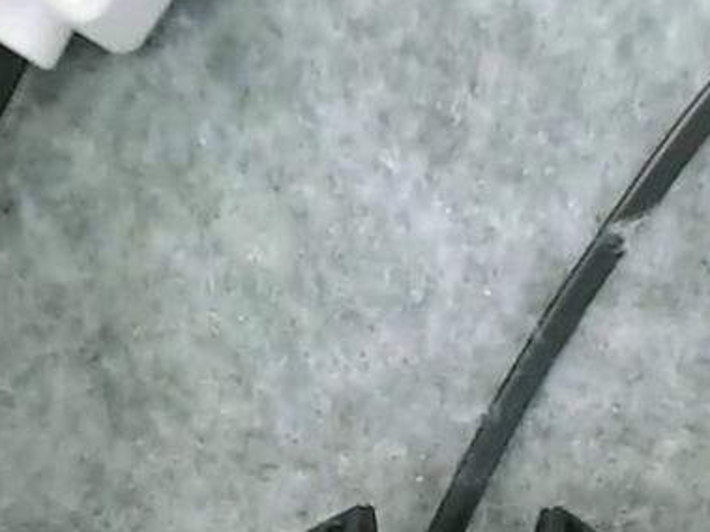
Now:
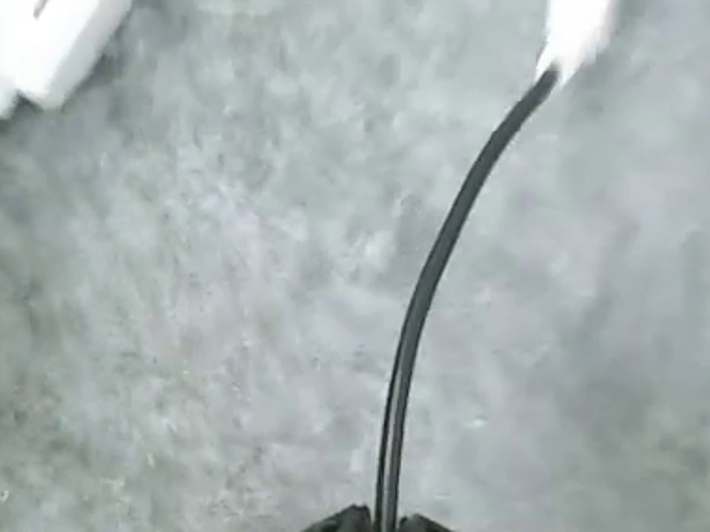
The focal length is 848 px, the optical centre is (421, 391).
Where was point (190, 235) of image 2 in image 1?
[340, 244]
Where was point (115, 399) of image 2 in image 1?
[230, 512]
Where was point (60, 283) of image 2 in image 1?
[143, 331]
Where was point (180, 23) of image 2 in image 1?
out of view
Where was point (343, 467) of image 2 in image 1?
out of view
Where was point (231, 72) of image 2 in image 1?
out of view
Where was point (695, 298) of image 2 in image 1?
out of view
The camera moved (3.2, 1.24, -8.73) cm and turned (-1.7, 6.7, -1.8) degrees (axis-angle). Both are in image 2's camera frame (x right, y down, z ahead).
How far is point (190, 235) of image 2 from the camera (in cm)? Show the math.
Same point in image 1: (340, 244)
Lens distortion: small
Without the rotation = (340, 244) rotated by (1.7, -6.7, 1.8) degrees = (243, 211)
Disparity in x = 243 − 190 = 53 px
Pixels from centre = 243 − 421 = -178 px
Depth = (focal length × move right − pixels from centre × move ahead) ÷ disparity = (848 × 3.2 − (-178) × (-8.73)) ÷ 53 = (2713.6 − 1553.94) ÷ 53 = 1159.66 ÷ 53 = 21.9 cm
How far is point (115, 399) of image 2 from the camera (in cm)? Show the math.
Same point in image 1: (230, 512)
Lens distortion: small
Without the rotation = (230, 512) rotated by (1.7, -6.7, 1.8) degrees = (120, 482)
Disparity in y = 482 − 399 = 83 px
Pixels from centre = 482 − 391 = 91 px
Depth = (focal length × move down − pixels from centre × move ahead) ÷ disparity = (848 × 1.24 − 91 × (-8.73)) ÷ 83 = (1051.52 − (-794.43)) ÷ 83 = 1845.95 ÷ 83 = 22.2 cm
